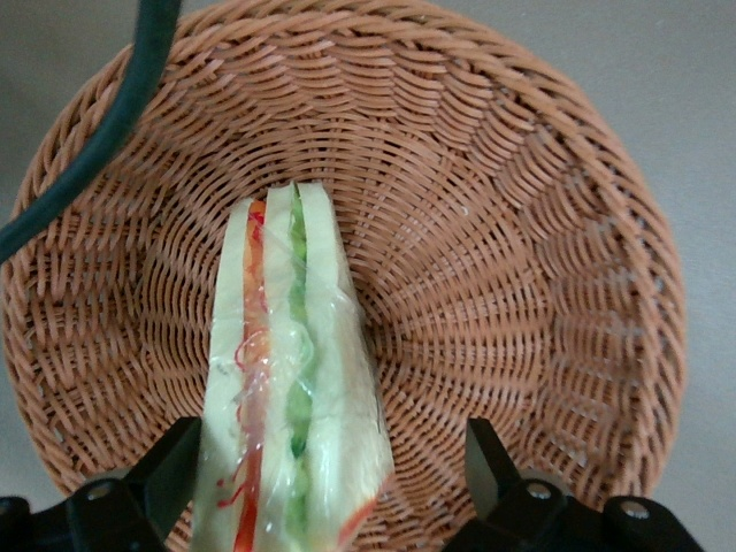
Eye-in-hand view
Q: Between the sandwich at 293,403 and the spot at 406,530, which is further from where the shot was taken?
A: The spot at 406,530.
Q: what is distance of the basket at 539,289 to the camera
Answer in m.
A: 0.211 meters.
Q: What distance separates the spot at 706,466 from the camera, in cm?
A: 23.3 centimeters.
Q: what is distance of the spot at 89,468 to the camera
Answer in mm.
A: 224 millimeters.
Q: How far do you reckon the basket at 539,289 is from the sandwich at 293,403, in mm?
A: 130 millimeters.
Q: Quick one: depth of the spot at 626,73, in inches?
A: 8.0 inches.
